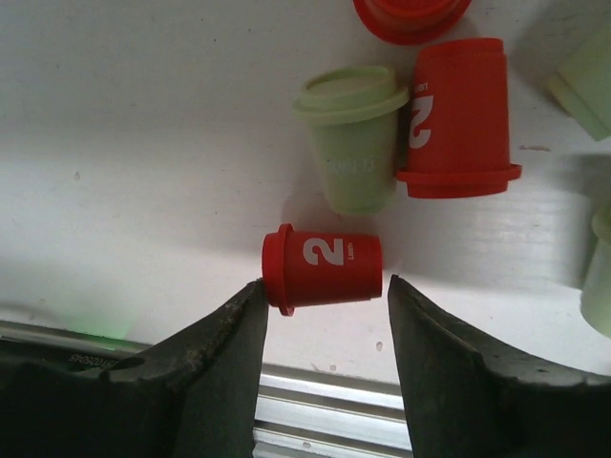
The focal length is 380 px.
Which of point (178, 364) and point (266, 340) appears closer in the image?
point (178, 364)

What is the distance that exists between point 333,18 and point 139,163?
4.17 inches

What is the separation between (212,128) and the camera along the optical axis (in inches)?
6.10

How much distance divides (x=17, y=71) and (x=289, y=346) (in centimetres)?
18.3

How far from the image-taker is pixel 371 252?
0.481 ft

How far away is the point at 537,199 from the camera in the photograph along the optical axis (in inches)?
5.22

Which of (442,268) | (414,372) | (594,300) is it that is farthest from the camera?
(442,268)

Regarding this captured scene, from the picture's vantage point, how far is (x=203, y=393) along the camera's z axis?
0.073 meters

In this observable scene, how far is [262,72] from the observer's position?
14.0 cm

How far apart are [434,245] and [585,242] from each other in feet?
0.171

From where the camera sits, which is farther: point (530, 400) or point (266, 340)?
point (266, 340)

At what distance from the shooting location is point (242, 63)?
140 millimetres

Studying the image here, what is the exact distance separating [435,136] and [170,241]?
5.36 inches

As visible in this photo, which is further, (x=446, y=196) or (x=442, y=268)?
(x=442, y=268)

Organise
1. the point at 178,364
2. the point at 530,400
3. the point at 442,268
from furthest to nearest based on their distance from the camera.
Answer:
the point at 442,268, the point at 178,364, the point at 530,400

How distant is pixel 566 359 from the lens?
0.155 metres

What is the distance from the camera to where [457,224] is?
0.144m

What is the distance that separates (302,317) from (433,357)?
102 mm

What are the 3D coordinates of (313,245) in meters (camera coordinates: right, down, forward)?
(0.003, 0.006, 0.148)

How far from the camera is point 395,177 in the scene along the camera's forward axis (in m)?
0.128

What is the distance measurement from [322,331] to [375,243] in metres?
0.061

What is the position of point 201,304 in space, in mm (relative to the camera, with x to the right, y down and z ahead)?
(-56, 40, 199)

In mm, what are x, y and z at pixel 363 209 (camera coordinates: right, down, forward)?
(20, -7, 129)
